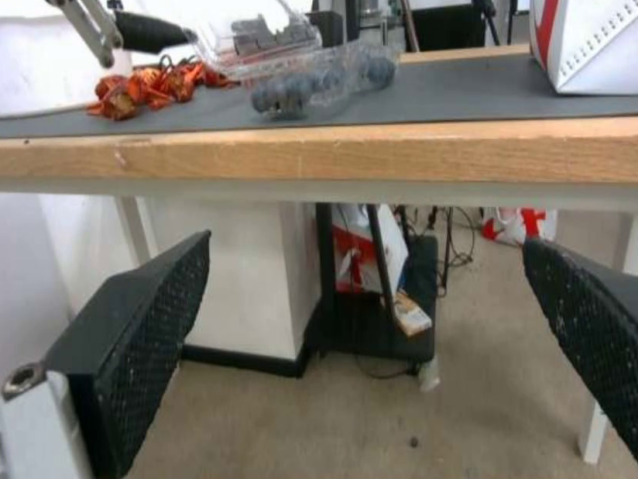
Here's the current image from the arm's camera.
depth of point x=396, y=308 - 128.7 cm
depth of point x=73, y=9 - 23.6 cm
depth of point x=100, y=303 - 8.7 cm
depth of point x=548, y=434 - 99.1 cm
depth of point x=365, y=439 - 104.3 cm
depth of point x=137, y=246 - 118.0 cm
